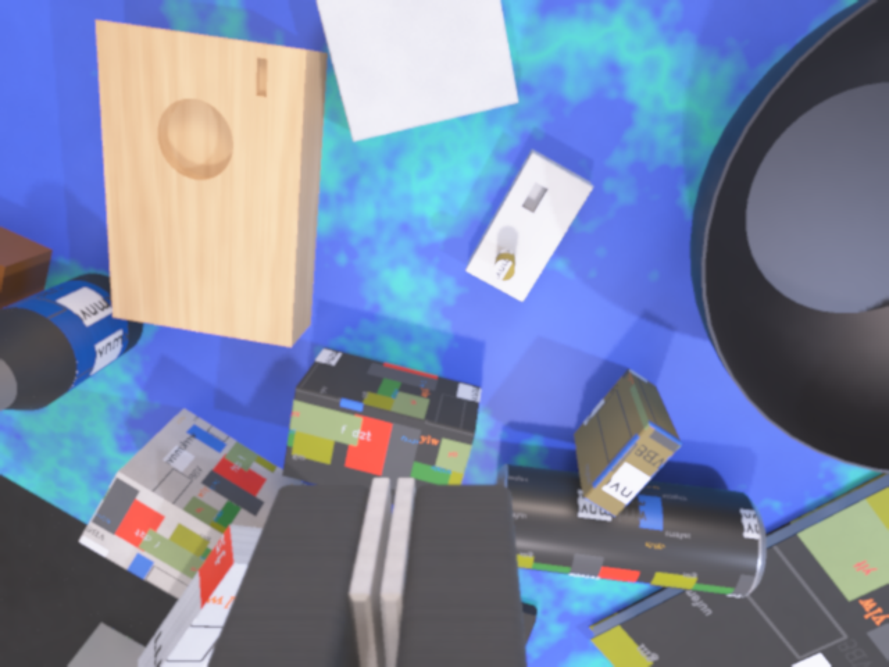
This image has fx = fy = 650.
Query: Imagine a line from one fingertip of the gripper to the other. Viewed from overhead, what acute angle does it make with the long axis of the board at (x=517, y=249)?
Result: 61°.
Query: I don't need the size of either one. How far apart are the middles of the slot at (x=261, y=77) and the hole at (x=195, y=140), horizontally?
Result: 42 mm.
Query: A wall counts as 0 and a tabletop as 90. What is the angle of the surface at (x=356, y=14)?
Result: 90°.
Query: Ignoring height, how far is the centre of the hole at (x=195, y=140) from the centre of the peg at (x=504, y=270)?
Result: 150 mm.
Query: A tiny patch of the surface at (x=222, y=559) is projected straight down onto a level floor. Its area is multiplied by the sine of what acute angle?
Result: 31°.
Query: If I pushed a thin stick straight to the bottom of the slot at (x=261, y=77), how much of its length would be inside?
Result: 4 mm.
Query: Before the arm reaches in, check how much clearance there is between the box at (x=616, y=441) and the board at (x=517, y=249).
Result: 69 mm.
